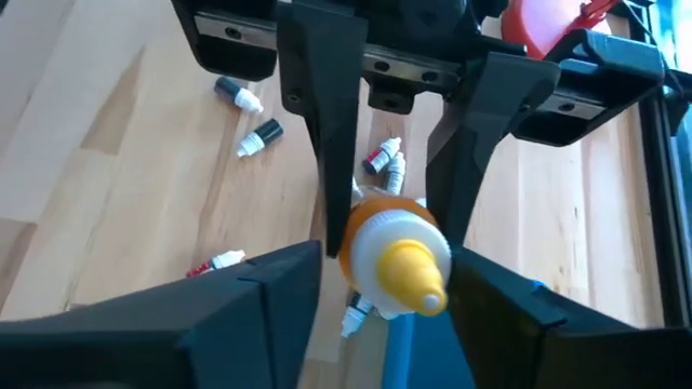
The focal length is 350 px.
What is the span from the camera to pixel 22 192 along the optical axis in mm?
285

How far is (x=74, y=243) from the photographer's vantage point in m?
0.284

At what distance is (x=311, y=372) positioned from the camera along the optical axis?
298 mm

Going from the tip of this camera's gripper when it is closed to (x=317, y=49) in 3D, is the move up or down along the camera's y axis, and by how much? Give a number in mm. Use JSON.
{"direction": "up", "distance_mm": 65}

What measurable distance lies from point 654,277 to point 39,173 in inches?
24.87

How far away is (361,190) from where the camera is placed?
347mm

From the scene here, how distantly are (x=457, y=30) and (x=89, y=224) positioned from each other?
1.042 feet

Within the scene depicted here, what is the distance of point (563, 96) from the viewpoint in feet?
0.457

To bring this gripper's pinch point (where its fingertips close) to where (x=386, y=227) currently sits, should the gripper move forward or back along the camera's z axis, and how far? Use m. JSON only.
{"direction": "back", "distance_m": 0.018}

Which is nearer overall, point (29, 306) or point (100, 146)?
point (29, 306)

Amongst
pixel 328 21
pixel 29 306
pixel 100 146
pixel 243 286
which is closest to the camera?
pixel 243 286

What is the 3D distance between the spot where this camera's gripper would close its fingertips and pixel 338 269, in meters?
0.223

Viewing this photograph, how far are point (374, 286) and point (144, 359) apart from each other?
62 millimetres

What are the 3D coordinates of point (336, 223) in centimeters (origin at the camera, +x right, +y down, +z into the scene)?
(-0.5, 0.9, 11.0)

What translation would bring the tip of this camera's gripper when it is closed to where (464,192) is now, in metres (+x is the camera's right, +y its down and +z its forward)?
(0.027, -0.019, 0.008)

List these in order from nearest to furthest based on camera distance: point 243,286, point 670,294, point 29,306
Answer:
point 243,286 → point 29,306 → point 670,294

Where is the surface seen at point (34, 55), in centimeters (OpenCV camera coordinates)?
(-28.9, -12.6, 31.5)

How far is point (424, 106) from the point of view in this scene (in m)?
0.392

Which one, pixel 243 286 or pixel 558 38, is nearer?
pixel 243 286

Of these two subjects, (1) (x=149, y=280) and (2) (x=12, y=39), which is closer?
(1) (x=149, y=280)

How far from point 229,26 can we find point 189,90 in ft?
0.772

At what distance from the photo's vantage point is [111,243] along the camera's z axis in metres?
0.290

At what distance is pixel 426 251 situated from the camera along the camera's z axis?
0.287ft

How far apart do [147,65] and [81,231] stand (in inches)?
6.50

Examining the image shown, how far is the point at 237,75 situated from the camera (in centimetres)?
16.2

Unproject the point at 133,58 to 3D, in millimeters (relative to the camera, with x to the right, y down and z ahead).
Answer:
(-211, -131, 334)

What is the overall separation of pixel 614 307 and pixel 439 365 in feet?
0.710
